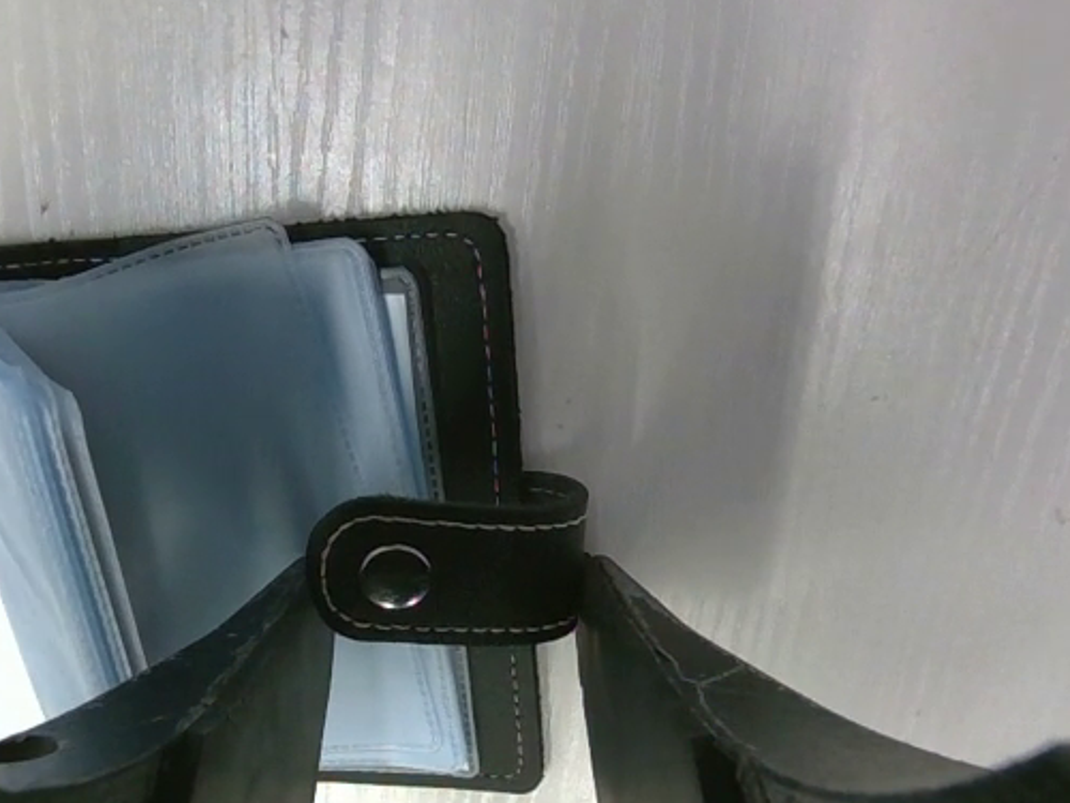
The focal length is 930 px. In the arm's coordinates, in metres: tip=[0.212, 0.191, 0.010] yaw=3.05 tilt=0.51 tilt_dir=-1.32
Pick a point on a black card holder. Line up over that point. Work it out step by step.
Black card holder: at (448, 247)
Going straight down, the gripper lands at: (449, 574)
Offset right in the picture ≈ -0.001 m
Offset up in the picture ≈ 0.052 m
Picture right, in the arm's axes = (cos(yaw), sin(yaw)) = (cos(3.05), sin(3.05)) = (-0.996, 0.091)
Picture up, in the arm's axes = (-sin(yaw), cos(yaw)) = (-0.091, -0.996)
Move = offset right * picture right + offset up * picture up = -0.001 * (-0.996, 0.091) + 0.052 * (-0.091, -0.996) = (-0.004, -0.052) m
Target = tip + move = (0.212, 0.191) + (-0.004, -0.052) = (0.208, 0.139) m
Length of the move = sqrt((-0.004)^2 + (-0.052)^2) = 0.052 m
Lined up to begin with (within 0.02 m)? 0.052 >= 0.02, so no
